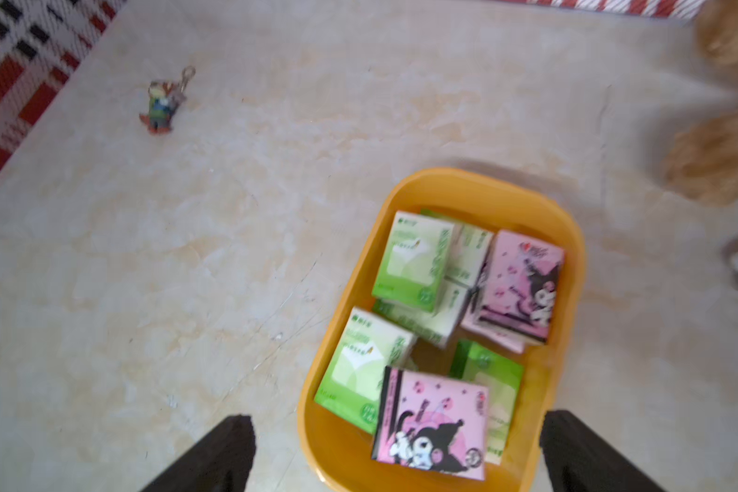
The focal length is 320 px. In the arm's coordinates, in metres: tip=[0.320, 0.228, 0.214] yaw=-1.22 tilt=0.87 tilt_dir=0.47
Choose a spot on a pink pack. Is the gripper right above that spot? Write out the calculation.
Pink pack: at (433, 412)
Where the gripper would land: (421, 419)
Offset right in the image ≈ 0.009 m
Offset up in the image ≈ 0.003 m
Image right, in the arm's axes = (cos(yaw), sin(yaw)) = (cos(-1.22), sin(-1.22)) = (0.344, -0.939)
Image up, in the arm's axes = (-sin(yaw), cos(yaw)) = (0.939, 0.344)
Move = offset right × image right + offset up × image up = 0.009 × (0.344, -0.939) + 0.003 × (0.939, 0.344) = (0.006, -0.007) m
New position = tip + move = (0.320, 0.228) + (0.006, -0.007) = (0.326, 0.221) m
Distance to move = √(0.006² + (-0.007)²) = 0.009 m
Lined up (within 0.02 m)? 0.009 < 0.02, so yes
